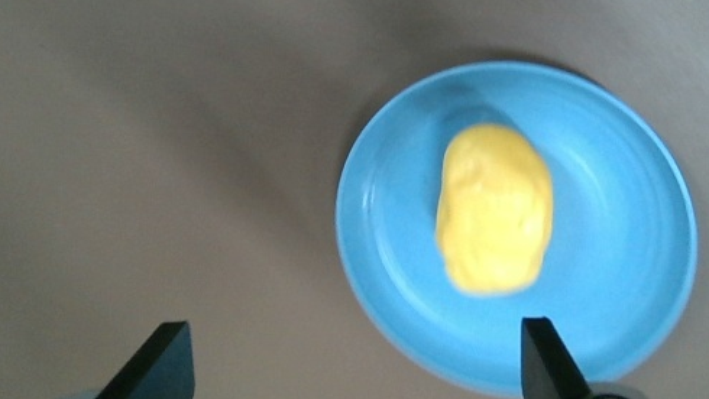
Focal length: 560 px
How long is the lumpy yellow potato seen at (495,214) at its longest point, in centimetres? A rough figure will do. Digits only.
9

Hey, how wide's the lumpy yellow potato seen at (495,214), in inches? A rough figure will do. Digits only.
2

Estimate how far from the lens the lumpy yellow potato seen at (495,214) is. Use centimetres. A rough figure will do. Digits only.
27

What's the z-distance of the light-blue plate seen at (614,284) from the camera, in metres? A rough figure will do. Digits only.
0.30

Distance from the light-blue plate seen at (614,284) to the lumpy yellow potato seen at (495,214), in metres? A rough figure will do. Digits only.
0.09

